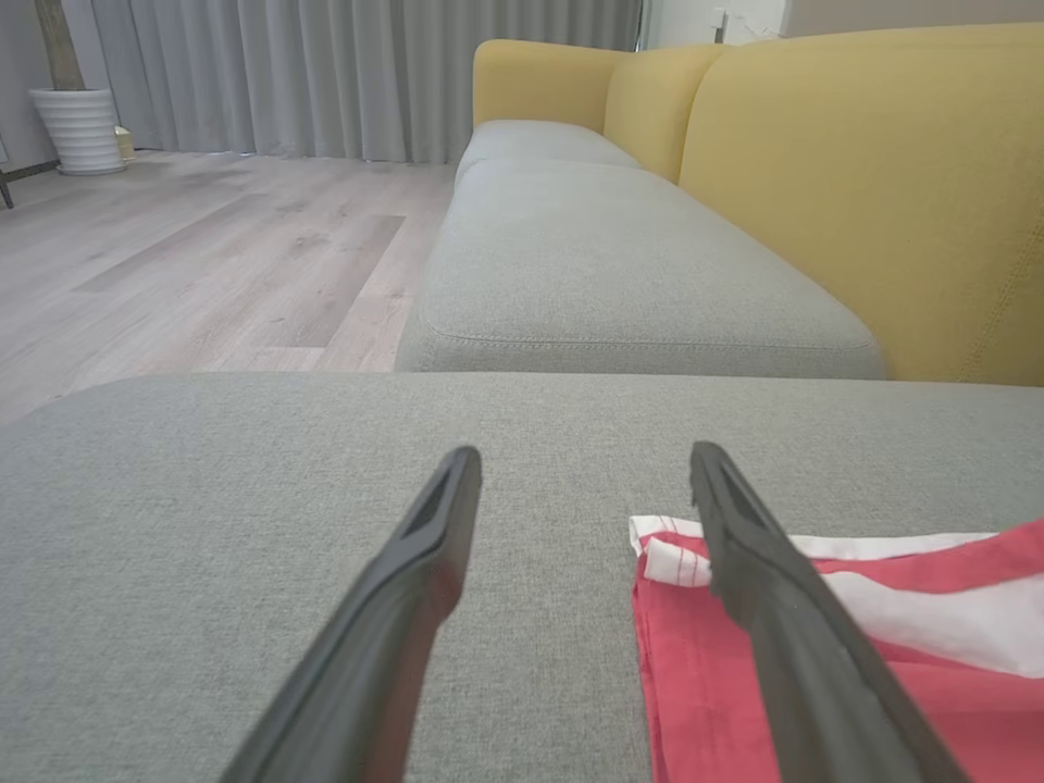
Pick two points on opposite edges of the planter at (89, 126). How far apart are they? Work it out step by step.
Real size ≈ 29.0 cm
Edge pixels: (49, 135), (115, 122)
Apparent size = √((115 - 49)² + (135 - 122)²) = 67 px
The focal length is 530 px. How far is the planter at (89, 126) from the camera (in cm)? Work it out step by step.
Distance = focal length · real size / apparent size = 530 · 29.0 / 67 = 229.4 cm
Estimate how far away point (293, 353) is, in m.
1.153
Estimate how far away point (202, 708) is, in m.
0.171
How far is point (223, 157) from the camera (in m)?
2.996
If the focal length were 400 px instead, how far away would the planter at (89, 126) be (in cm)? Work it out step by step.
Distance = focal length · real size / apparent size = 400 · 29.0 / 67 = 173.1 cm
